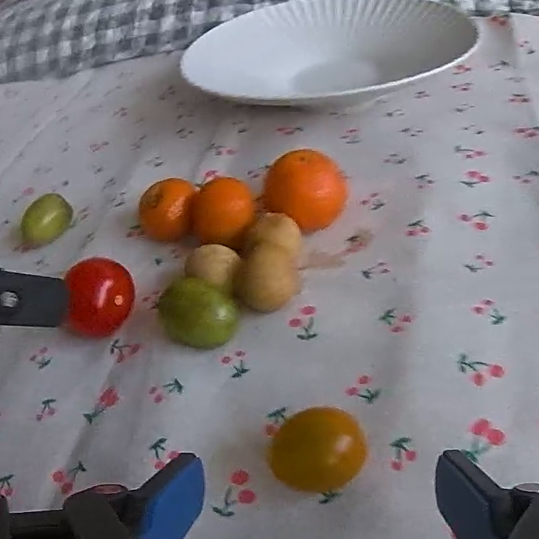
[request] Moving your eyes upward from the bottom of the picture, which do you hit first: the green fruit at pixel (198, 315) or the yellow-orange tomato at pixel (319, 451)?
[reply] The yellow-orange tomato.
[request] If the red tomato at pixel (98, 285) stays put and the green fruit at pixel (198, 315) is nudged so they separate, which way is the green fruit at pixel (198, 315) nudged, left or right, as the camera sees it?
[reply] Right.
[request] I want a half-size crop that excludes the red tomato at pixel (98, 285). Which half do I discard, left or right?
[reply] Left.
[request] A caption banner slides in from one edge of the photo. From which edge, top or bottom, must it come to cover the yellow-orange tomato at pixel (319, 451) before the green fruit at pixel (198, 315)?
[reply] Bottom.
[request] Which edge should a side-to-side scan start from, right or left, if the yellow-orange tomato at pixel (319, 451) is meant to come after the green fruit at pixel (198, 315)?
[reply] Left.
